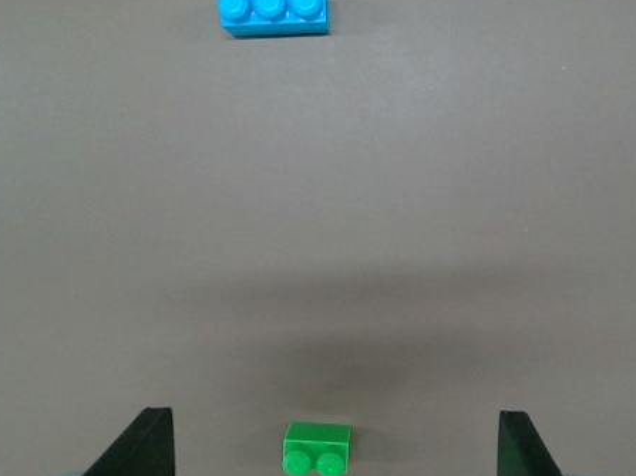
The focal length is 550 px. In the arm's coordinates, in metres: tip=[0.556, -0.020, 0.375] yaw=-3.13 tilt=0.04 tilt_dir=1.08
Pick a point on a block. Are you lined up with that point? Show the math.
Block: at (272, 10)
Spot straight below the gripper: (370, 231)
Gap right in the image ≈ -0.080 m
Gap up in the image ≈ 0.202 m
Image right, in the arm's axes = (cos(yaw), sin(yaw)) = (cos(-3.13), sin(-3.13)) = (-1.000, -0.012)
Image up, in the arm's axes = (-sin(yaw), cos(yaw)) = (0.012, -1.000)
Move = gap right × image right + gap up × image up = -0.080 × (-1.000, -0.012) + 0.202 × (0.012, -1.000) = (0.082, -0.201) m
Goal = tip + move = (0.556, -0.020) + (0.082, -0.201) = (0.638, -0.221) m
Distance to move = √(0.082² + (-0.201)²) = 0.217 m
Lined up (within 0.02 m)? 0.217 ≥ 0.02, so no
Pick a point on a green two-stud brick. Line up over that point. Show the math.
Green two-stud brick: at (316, 446)
Spot straight below the gripper: (370, 231)
Gap right in the image ≈ -0.054 m
Gap up in the image ≈ -0.200 m
Image right, in the arm's axes = (cos(yaw), sin(yaw)) = (cos(-3.13), sin(-3.13)) = (-1.000, -0.012)
Image up, in the arm's axes = (-sin(yaw), cos(yaw)) = (0.012, -1.000)
Move = gap right × image right + gap up × image up = -0.054 × (-1.000, -0.012) + (-0.200) × (0.012, -1.000) = (0.052, 0.201) m
Goal = tip + move = (0.556, -0.020) + (0.052, 0.201) = (0.608, 0.181) m
Distance to move = √(0.052² + 0.201²) = 0.208 m
Lined up before the move (within 0.02 m)? 0.208 ≥ 0.02, so no
